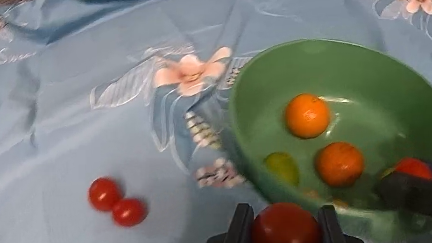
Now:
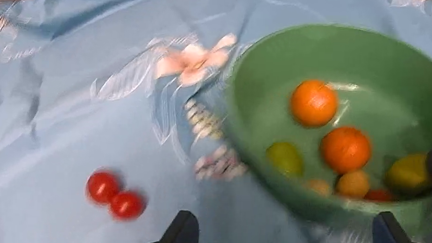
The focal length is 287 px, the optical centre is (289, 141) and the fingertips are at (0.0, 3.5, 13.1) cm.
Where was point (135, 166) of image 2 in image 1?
[135, 174]
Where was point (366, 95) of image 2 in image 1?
[357, 107]
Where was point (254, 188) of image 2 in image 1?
[252, 197]
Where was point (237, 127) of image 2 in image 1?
[236, 138]
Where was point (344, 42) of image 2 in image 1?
[336, 57]
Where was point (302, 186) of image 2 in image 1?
[298, 194]
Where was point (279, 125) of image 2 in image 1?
[274, 136]
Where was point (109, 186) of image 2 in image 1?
[111, 193]
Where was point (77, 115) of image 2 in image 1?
[76, 122]
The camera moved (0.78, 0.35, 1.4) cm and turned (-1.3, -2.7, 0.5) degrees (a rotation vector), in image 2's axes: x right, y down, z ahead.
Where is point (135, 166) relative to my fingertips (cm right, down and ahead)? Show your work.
Match in image 1: (135, 174)
Lens distortion: large, but it mostly cancels out here
Without the rotation = (135, 174) rotated by (1.3, 2.7, -0.5) degrees = (153, 168)
Shift in x = 153 - 135 = 18 px
Pixels from centre = 153 - 289 = -136 px
Depth = (focal length * move right - pixels from centre * move ahead) / shift = (287 * 0.78 - (-136) * 1.4) / 18 = (223.86 - (-190.4)) / 18 = 414.26 / 18 = 23.0 cm
Right of the camera ≈ -13.8 cm
Down from the camera ≈ 2.2 cm
Offset = (right, down, depth) - fingertips = (-13.8, 2.2, 23.0) - (0.0, 3.5, 13.1) = (-13.8, -1.3, 9.9) cm
Between the fingers? no
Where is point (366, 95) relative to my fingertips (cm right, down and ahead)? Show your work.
Match in image 1: (357, 107)
Lens distortion: small
Without the rotation = (357, 107) rotated by (1.3, 2.7, -0.5) degrees = (371, 99)
Shift in x = 371 - 366 = 5 px, too small to triangulate
Depth ≈ 30.6 cm
Right of the camera ≈ 8.6 cm
Down from the camera ≈ -5.2 cm
Offset = (right, down, depth) - fingertips = (8.6, -5.2, 30.6) - (0.0, 3.5, 13.1) = (8.6, -8.7, 17.5) cm
Between the fingers? no
